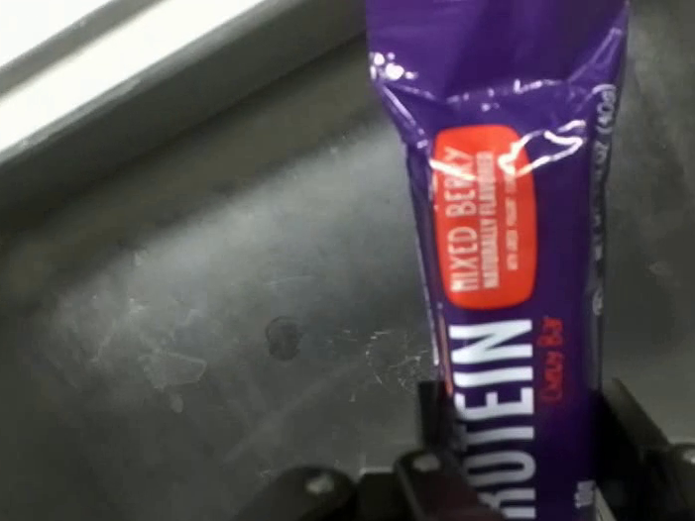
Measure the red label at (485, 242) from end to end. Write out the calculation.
Actual size ≈ 3.4 cm
Opposite edges: (480, 126), (489, 308)
Apparent size = √((489 - 480)² + (308 - 126)²) = 182 px
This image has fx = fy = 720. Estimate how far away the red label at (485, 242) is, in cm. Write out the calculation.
Distance from the camera = focal length × actual size / apparent size = 720 × 3.4 / 182 = 13.5 cm
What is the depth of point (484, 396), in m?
0.148
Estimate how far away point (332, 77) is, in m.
0.332
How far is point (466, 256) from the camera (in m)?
0.137
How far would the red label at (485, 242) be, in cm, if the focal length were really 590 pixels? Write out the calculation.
Distance from the camera = focal length × actual size / apparent size = 590 × 3.4 / 182 = 11.0 cm
